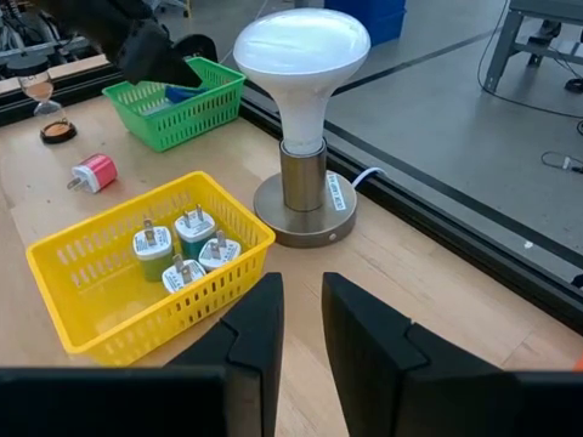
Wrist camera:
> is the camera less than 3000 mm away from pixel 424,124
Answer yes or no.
yes
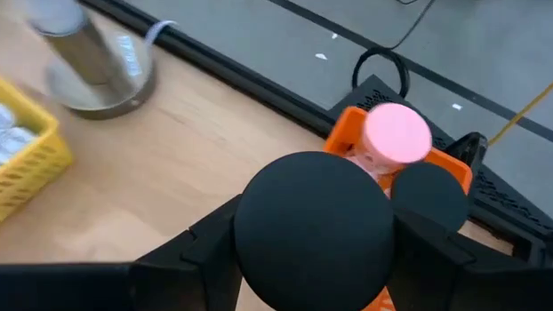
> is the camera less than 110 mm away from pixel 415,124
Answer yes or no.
no
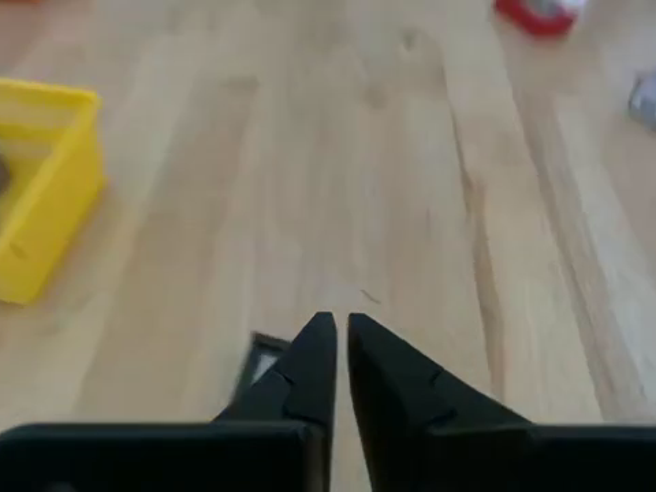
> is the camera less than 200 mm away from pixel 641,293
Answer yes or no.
no
